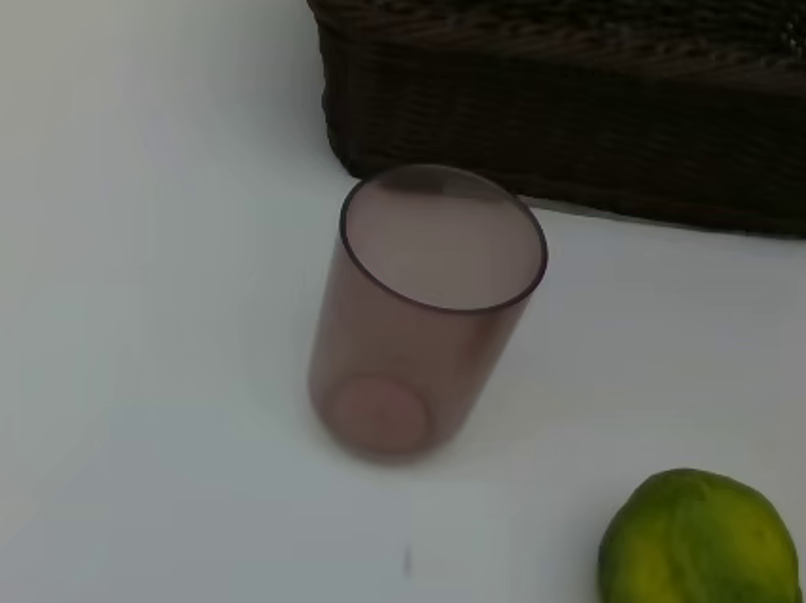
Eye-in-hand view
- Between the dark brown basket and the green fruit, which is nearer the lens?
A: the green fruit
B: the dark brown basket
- A
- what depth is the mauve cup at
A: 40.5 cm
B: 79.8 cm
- A
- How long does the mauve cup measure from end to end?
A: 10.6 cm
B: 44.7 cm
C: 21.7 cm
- A
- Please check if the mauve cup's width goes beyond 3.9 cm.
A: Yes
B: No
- A
